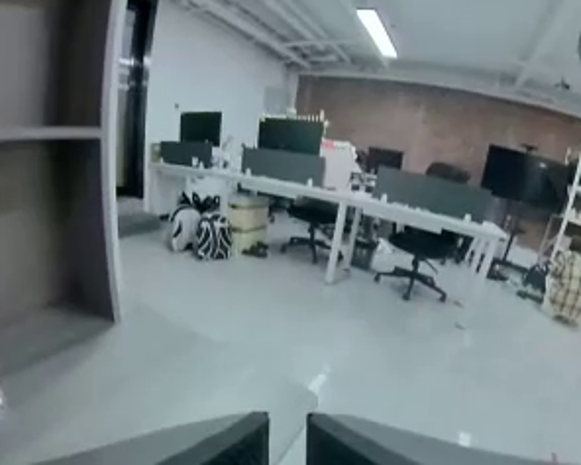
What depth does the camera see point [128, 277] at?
6.8 ft
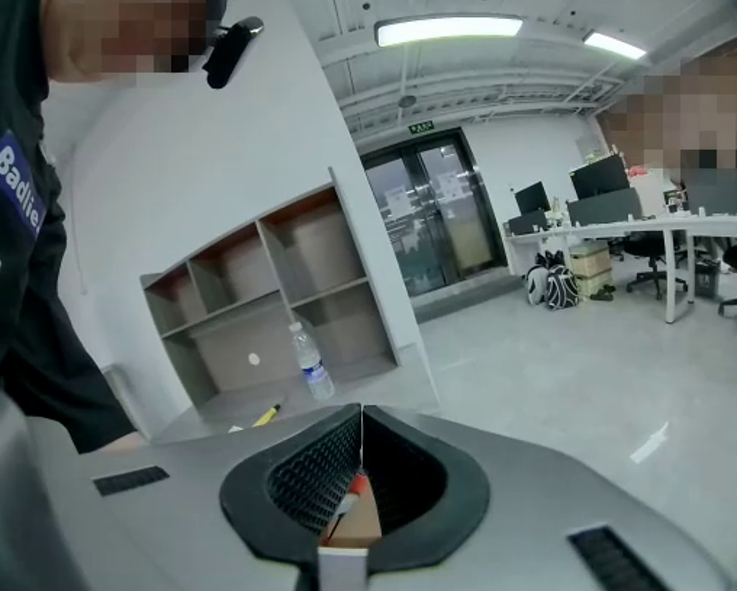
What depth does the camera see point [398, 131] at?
8.2 ft
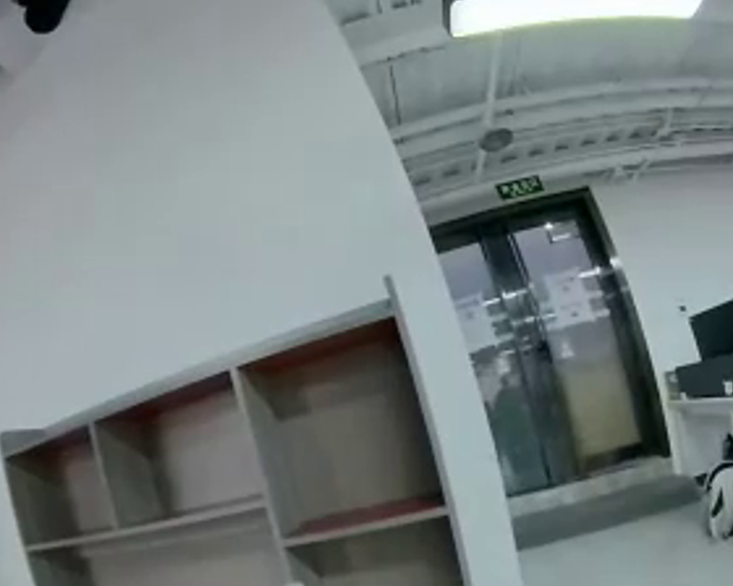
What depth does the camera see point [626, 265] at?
10.6 ft
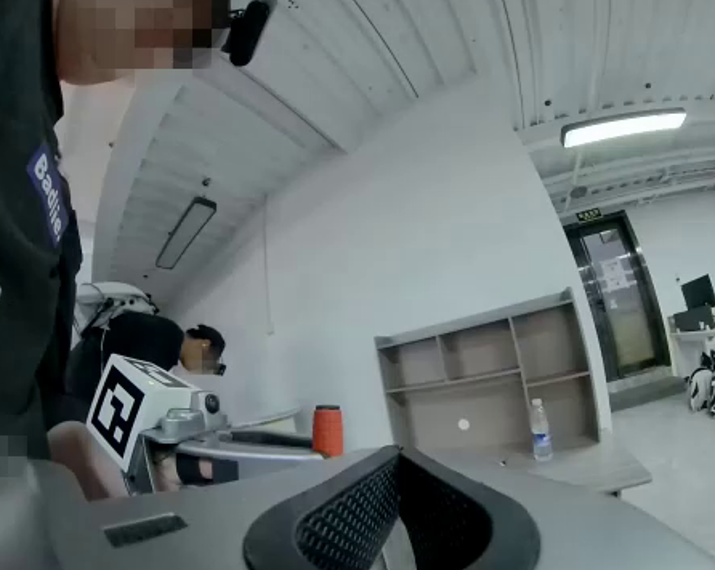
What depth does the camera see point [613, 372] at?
6.5 ft
